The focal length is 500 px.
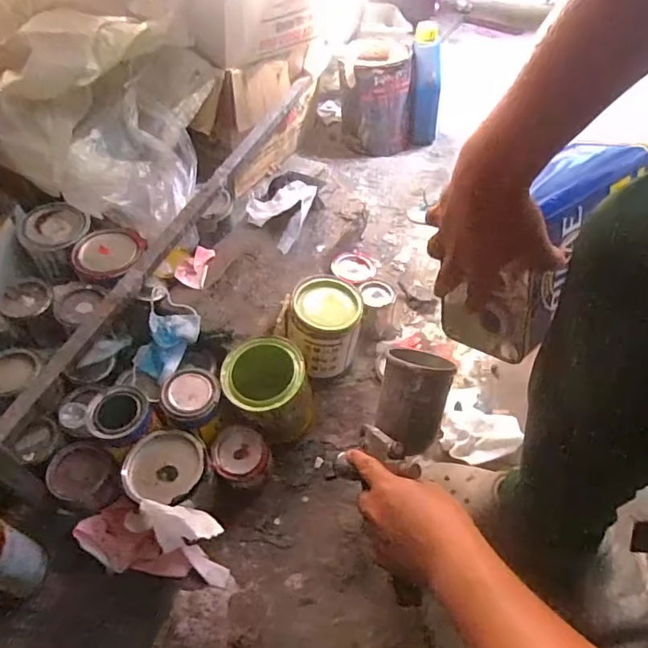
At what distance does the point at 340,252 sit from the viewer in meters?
0.864

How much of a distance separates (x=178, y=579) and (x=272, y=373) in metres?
0.285

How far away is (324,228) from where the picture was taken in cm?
86.5

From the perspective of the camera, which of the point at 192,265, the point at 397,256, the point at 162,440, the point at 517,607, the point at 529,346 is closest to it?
the point at 517,607

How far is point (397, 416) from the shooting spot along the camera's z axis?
540 millimetres

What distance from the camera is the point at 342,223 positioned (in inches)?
34.62

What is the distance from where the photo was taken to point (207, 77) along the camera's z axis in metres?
0.860

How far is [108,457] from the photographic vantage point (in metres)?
0.650

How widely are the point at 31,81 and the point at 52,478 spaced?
55.3 centimetres

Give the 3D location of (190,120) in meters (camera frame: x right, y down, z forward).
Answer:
(-0.226, -0.346, 0.854)

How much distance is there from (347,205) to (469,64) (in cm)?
105.6

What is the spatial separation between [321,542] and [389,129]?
0.915 m

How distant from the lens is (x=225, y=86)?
0.841 m

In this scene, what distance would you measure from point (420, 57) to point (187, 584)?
106.3 centimetres

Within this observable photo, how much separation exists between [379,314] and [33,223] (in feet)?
1.853

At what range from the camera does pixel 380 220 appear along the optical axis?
3.427ft

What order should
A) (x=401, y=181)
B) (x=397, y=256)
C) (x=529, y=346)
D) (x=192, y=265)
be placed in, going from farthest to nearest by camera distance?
(x=401, y=181)
(x=397, y=256)
(x=192, y=265)
(x=529, y=346)

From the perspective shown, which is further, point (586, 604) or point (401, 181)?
point (401, 181)

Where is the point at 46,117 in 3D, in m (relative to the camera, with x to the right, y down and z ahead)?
(-0.415, -0.308, 0.751)

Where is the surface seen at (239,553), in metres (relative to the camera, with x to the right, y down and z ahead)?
(-0.106, 0.288, 0.632)

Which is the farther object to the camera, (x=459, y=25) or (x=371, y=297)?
(x=459, y=25)

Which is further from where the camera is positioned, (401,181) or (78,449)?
(401,181)

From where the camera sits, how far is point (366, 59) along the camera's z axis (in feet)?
3.450
